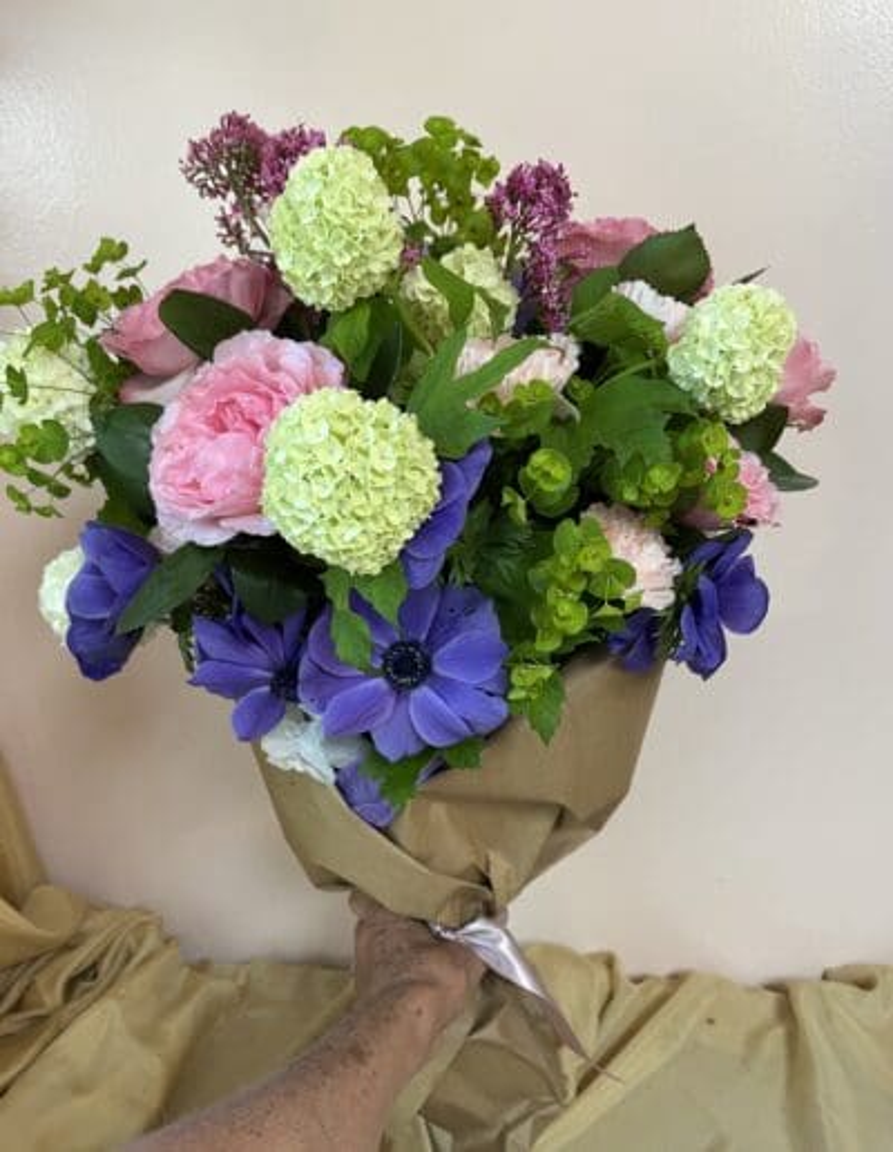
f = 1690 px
[INFO] the white carnation located at [530, 367] size along longest axis: 56 millimeters
[INFO] the purple anemone flower located at [414, 675] major axis length: 102 millimeters
[INFO] the green snowball viburnum located at [349, 478] breadth: 78 millimeters
